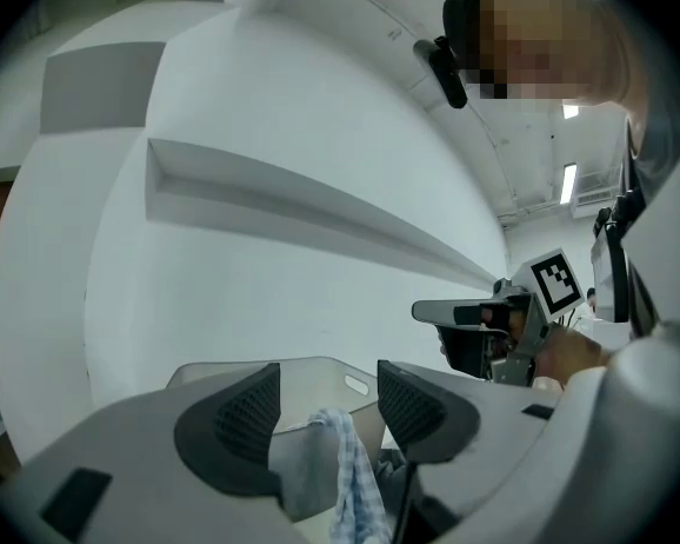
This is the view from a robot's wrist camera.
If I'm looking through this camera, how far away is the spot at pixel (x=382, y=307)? In this image, the depth of the spot at pixel (x=382, y=307) is roughly 77 centimetres.
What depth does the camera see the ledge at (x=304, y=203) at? The estimated depth of the ledge at (x=304, y=203) from the camera is 57 centimetres.
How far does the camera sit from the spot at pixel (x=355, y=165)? From where the picture was taken, the spot at pixel (x=355, y=165) is about 56 centimetres away.
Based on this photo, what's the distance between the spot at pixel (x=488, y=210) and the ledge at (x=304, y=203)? Taking depth into account, the spot at pixel (x=488, y=210) and the ledge at (x=304, y=203) are 298 centimetres apart.
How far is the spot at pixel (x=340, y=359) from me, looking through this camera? The range from the camera to the spot at pixel (x=340, y=359) is 61 centimetres.
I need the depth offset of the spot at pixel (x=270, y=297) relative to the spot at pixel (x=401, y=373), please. The distance from the camera to the spot at pixel (x=270, y=297) exceeds that to the spot at pixel (x=401, y=373) by 43 centimetres.
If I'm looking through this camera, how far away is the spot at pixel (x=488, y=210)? Along the camera's viewing axis, the spot at pixel (x=488, y=210) is 222 centimetres out.
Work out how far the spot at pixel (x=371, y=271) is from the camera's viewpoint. The spot at pixel (x=371, y=271) sits 76 centimetres from the camera.
